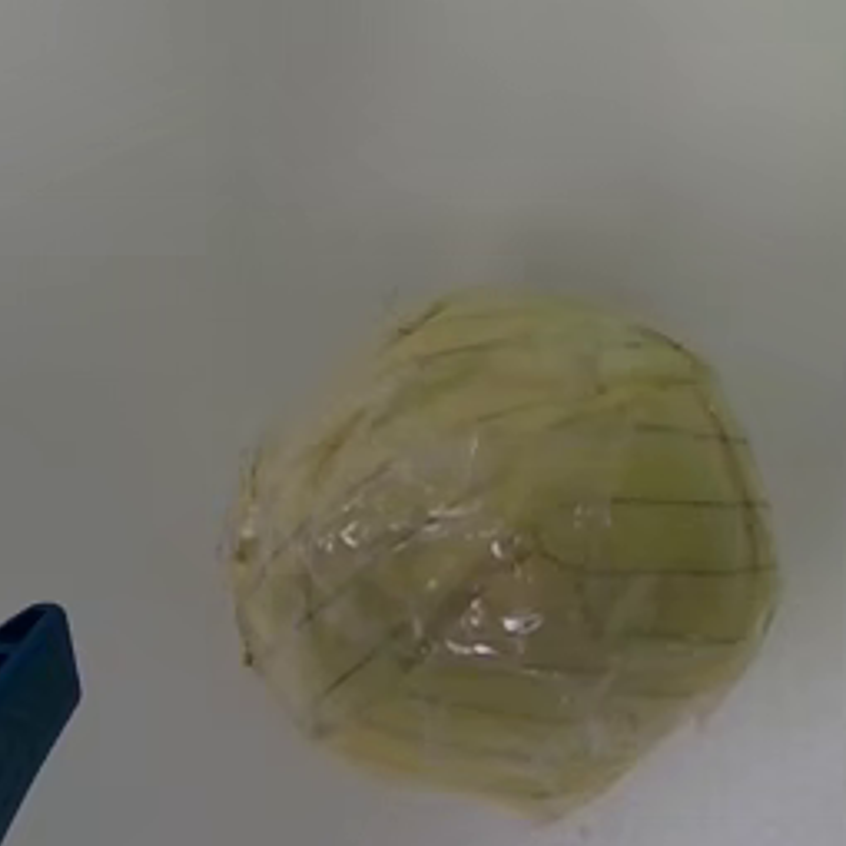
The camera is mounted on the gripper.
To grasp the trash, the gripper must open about 64 millimeters.
